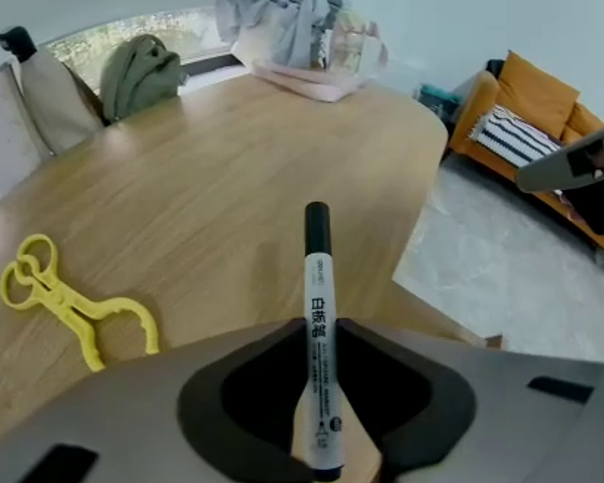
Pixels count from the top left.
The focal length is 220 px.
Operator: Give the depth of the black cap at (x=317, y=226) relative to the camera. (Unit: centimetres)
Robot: 12.8 cm
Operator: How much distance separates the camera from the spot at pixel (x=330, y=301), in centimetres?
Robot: 11.2 cm
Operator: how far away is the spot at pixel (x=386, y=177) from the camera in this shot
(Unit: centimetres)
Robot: 26.1 cm
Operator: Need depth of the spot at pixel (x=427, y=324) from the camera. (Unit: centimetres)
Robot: 22.2 cm
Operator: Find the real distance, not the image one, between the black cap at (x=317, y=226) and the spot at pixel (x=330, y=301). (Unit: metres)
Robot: 0.043 m
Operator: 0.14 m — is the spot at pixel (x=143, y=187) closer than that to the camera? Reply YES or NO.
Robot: NO
